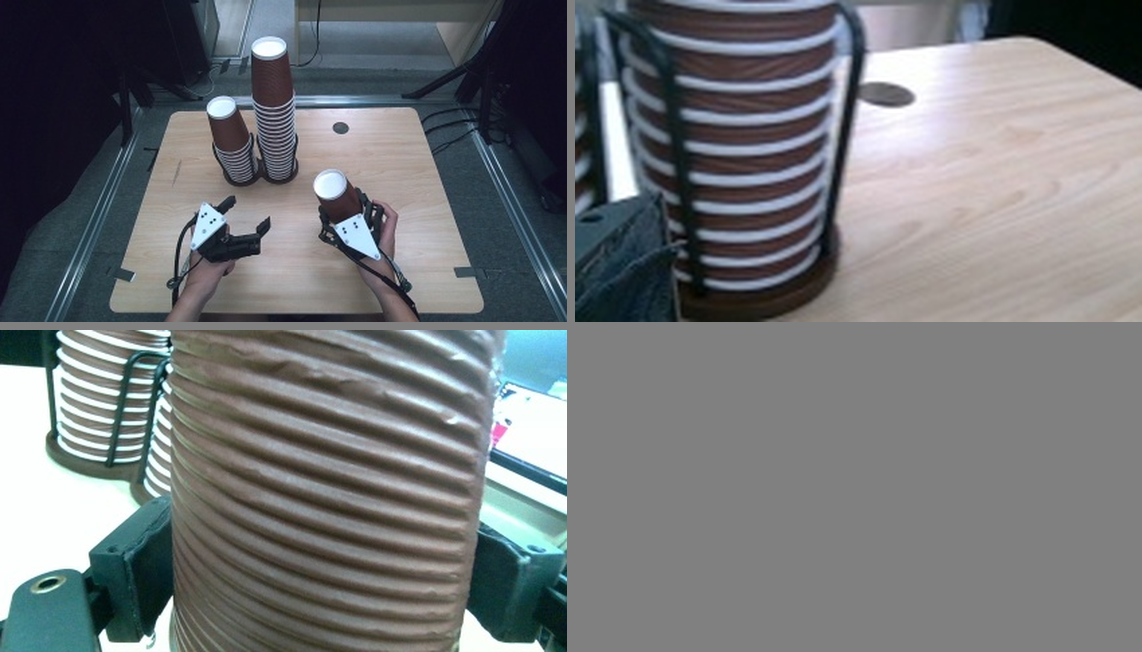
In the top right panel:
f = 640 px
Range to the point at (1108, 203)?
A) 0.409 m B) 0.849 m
A)
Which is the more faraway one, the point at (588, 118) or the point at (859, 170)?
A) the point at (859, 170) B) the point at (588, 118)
A)
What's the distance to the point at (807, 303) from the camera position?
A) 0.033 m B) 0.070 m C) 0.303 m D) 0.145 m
C)
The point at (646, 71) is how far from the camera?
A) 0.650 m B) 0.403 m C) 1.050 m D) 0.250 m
D)
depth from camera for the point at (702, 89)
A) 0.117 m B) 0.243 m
B)
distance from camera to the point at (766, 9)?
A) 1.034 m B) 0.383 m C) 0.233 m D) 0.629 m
C)
